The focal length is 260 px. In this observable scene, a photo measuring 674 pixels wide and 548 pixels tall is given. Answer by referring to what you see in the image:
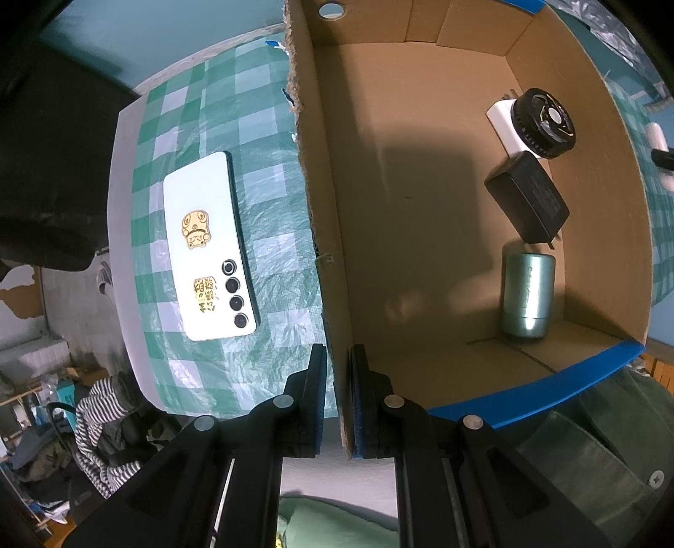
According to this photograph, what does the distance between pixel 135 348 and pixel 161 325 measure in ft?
0.198

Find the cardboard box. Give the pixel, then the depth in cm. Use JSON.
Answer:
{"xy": [319, 236], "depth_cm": 8.9}

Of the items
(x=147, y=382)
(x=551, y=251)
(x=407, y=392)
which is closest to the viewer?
(x=407, y=392)

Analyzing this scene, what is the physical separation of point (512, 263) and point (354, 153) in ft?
0.493

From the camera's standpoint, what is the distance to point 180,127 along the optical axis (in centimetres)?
19.2

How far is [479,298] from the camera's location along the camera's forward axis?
18.9 cm

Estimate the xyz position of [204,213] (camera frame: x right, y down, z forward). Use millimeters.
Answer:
(-112, -60, 195)

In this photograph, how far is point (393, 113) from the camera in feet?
0.586

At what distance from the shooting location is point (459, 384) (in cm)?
12.7

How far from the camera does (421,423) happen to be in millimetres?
65

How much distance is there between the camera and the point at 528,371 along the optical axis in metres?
0.119

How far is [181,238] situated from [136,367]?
168 millimetres

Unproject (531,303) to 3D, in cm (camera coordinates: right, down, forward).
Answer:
(14.3, 1.4, 14.9)

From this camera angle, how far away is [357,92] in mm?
178

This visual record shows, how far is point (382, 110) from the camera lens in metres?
0.179

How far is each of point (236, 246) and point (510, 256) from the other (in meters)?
0.218

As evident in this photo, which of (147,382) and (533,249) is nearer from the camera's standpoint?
(533,249)
